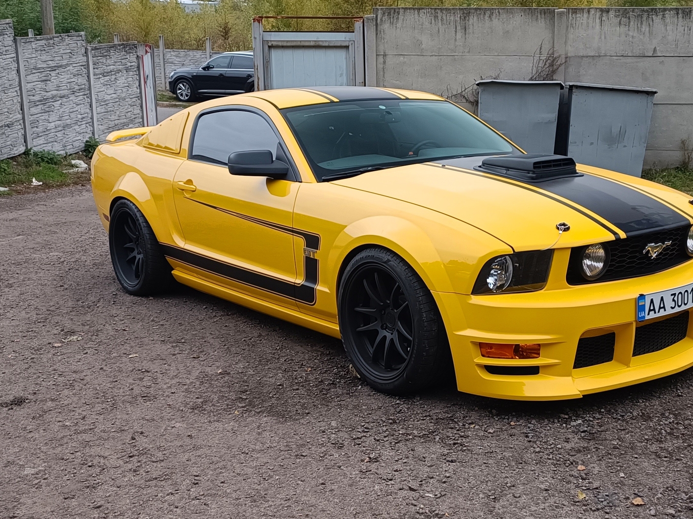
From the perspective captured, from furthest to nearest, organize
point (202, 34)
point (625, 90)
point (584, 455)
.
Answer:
point (202, 34) > point (625, 90) > point (584, 455)

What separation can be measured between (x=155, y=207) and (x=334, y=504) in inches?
128

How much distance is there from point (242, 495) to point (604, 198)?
2.19 metres

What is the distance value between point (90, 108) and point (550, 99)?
8132mm

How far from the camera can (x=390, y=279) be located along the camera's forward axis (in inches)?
180

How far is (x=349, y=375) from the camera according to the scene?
4.92 meters

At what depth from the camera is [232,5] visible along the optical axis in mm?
49206

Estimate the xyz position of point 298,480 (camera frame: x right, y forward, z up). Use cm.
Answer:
(-18, 375, -87)

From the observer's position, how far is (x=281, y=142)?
5364 mm

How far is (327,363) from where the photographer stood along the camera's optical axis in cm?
514

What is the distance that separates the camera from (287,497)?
142 inches

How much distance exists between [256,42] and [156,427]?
9.66 metres

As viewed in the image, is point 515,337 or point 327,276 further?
point 327,276

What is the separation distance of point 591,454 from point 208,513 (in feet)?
5.04

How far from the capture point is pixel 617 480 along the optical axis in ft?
11.7

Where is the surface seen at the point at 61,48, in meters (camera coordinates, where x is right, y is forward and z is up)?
(-4.27, 14.82, 3.19)

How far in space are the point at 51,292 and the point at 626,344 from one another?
438 cm

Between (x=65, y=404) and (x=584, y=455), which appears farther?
(x=65, y=404)

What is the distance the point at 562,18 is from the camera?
464 inches

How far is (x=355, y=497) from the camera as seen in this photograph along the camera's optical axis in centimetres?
358

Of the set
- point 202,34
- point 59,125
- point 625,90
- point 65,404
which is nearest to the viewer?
point 65,404

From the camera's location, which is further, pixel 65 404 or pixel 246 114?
pixel 246 114

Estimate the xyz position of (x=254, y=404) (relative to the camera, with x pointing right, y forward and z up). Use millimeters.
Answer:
(-435, 4618, -699)
